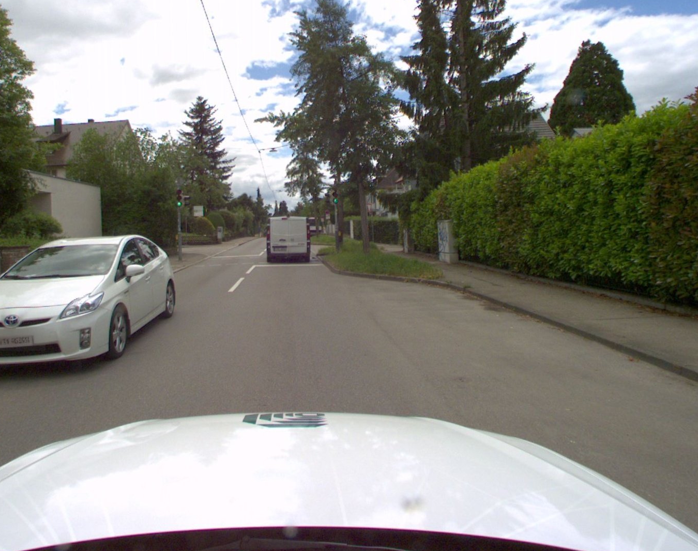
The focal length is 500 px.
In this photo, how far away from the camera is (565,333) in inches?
287

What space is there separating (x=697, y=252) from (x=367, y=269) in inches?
333

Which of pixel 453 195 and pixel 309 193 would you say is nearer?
pixel 453 195

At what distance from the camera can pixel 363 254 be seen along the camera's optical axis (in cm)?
1657

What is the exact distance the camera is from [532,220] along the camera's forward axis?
1177 centimetres

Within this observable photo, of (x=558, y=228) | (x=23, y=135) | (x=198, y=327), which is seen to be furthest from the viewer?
(x=23, y=135)

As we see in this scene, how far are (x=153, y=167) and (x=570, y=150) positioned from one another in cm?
2131

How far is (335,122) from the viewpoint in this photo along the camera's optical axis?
61.0 ft

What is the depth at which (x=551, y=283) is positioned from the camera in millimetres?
11676

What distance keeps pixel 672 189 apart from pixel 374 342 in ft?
15.9

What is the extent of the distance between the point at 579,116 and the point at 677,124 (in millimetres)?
75098

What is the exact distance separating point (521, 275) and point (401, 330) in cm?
658

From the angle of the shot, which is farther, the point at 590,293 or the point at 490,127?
the point at 490,127

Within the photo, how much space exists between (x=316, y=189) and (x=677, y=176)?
1357 inches

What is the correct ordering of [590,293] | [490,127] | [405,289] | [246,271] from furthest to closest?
[490,127] → [246,271] → [405,289] → [590,293]

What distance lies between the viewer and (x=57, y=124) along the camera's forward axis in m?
45.2

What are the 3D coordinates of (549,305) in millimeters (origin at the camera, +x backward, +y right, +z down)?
(-9003, 3227, 450)

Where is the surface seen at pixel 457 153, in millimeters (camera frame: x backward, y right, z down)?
(-22183, 4508, -5283)

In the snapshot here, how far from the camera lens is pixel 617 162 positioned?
8.81 m

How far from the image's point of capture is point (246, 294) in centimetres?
1104

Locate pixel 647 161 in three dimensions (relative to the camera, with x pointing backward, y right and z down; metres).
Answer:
(-8.22, 4.42, -1.74)

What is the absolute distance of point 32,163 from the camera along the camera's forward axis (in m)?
13.9

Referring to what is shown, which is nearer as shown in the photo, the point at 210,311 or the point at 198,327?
the point at 198,327
